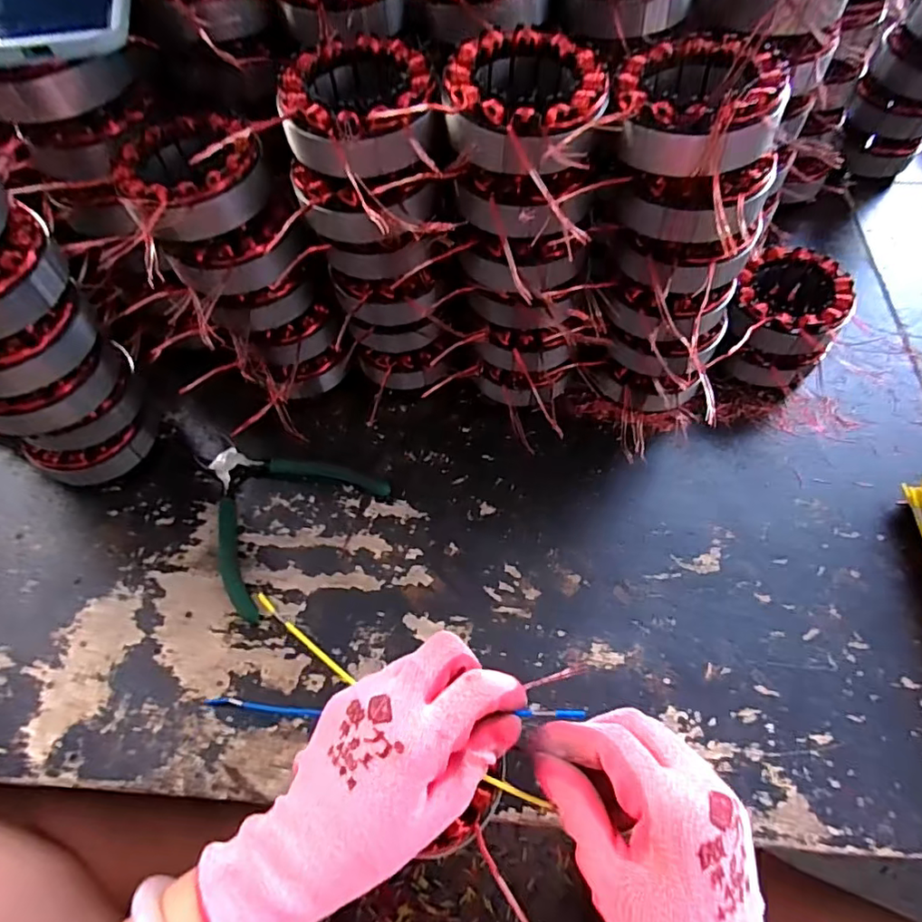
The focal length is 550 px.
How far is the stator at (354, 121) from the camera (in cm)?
30.3
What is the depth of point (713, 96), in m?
0.272
